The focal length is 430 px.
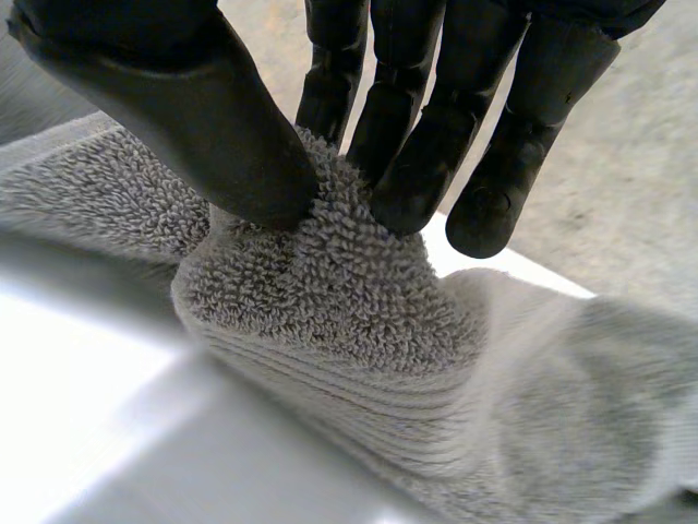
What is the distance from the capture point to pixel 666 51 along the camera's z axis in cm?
46.9

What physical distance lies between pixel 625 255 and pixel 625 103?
0.18 metres

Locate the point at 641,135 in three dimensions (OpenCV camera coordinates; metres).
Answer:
(0.344, -0.142, 0.494)

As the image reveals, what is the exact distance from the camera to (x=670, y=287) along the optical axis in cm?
51.2

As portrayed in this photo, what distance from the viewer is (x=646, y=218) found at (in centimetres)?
50.8

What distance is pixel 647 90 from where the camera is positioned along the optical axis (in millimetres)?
483

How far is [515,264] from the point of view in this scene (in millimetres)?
538

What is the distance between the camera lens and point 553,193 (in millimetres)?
545

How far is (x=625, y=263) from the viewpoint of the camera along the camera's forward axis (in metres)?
0.53

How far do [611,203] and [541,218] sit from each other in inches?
3.15

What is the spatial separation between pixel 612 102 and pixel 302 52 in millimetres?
428

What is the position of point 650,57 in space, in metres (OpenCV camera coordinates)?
(0.342, -0.225, 0.476)

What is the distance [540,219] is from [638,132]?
144mm

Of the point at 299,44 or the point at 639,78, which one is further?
the point at 299,44

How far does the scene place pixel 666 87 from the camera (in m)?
0.47
